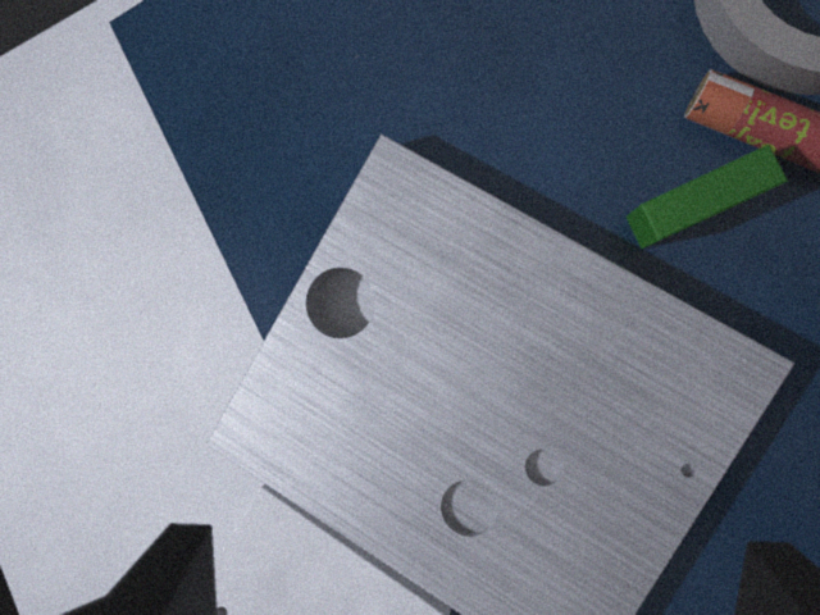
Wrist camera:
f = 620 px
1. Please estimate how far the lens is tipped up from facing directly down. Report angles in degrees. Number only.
9
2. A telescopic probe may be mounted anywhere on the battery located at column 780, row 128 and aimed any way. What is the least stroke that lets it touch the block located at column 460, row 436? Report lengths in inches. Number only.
3
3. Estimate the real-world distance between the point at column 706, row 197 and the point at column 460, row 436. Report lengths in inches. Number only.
5
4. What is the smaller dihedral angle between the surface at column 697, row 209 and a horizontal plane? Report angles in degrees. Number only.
0
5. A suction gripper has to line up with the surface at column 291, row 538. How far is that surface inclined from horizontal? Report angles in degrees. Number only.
0
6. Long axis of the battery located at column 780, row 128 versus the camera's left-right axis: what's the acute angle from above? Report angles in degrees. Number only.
26
